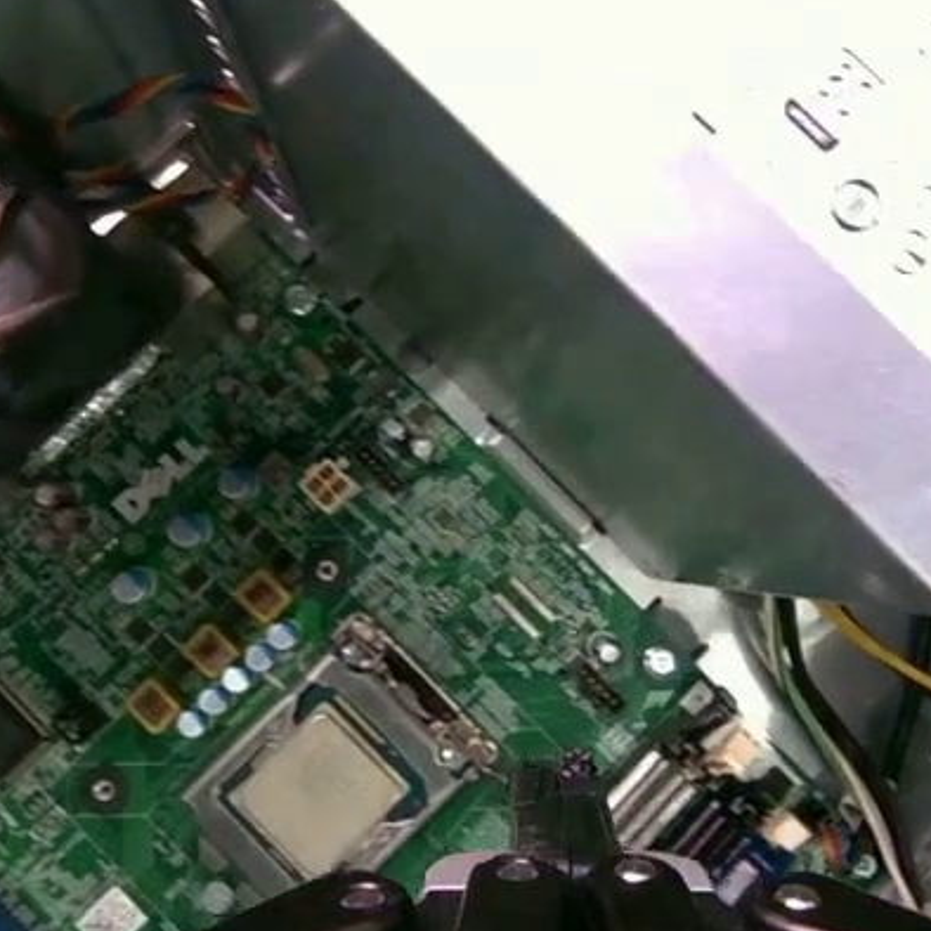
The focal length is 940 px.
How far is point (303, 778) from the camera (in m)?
0.23
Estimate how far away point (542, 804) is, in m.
0.14
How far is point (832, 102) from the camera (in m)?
0.11
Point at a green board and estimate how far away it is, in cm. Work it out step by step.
Location: (272, 388)
Edges: (4, 903), (484, 451)
Size in the image = √((484 - 4)² + (903 - 451)²) = 659 px
Physical size ≈ 16.0 cm
Depth = focal length · physical size / size in the image = 940 · 16.0 / 659 = 22.8 cm
